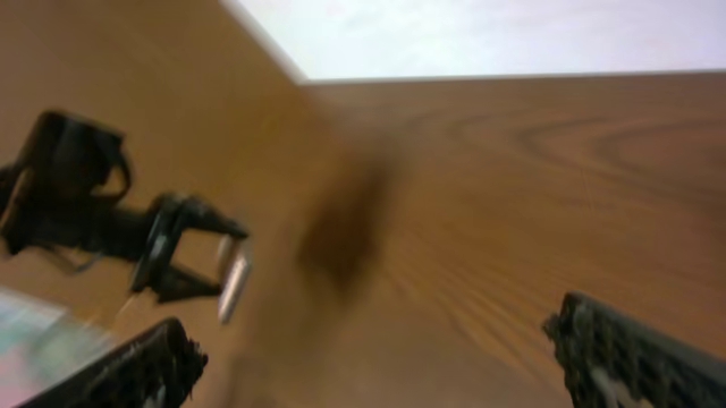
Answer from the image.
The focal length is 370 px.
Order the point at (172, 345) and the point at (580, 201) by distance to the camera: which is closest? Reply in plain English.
Between the point at (172, 345) and the point at (580, 201), the one closer to the camera is the point at (172, 345).

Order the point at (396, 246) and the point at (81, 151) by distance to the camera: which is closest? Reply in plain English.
Between the point at (396, 246) and the point at (81, 151), the one closer to the camera is the point at (81, 151).

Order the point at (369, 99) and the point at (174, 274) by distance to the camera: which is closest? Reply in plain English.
Between the point at (369, 99) and the point at (174, 274), the one closer to the camera is the point at (174, 274).

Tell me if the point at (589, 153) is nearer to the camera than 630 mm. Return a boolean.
True

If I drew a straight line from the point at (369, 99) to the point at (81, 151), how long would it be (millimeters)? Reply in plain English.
The 3D distance between the point at (369, 99) and the point at (81, 151) comes to 507 mm.

